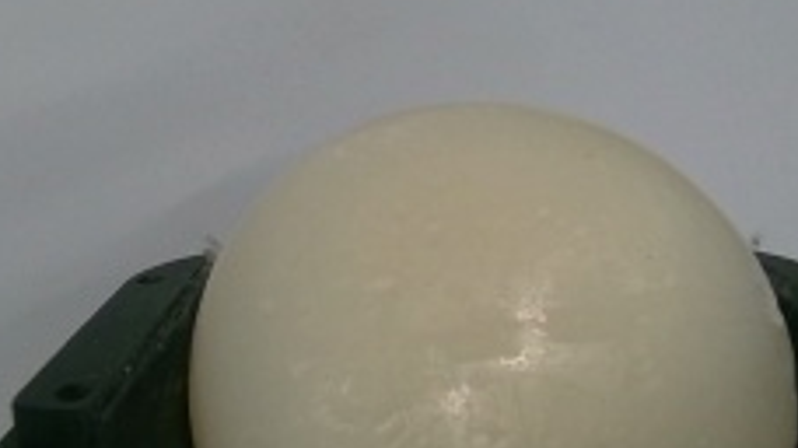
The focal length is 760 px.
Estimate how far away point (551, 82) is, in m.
0.145
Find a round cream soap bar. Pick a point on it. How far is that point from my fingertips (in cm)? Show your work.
Where the fingertips would meet: pixel (460, 309), depth ~ 11.4 cm
Round cream soap bar: pixel (495, 397), depth ~ 6.8 cm
Forward = object depth - fingertip depth = 6.8 - 11.4 = -4.6 cm
Right of the fingertips ~ -0.1 cm
Down from the fingertips ~ 0.5 cm
Total distance = sqrt(forward**2 + right**2 + down**2) = sqrt((-4.6)**2 + (-0.1)**2 + 0.5**2) = 4.6 cm
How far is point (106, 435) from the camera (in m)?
0.066
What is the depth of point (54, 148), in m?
0.129
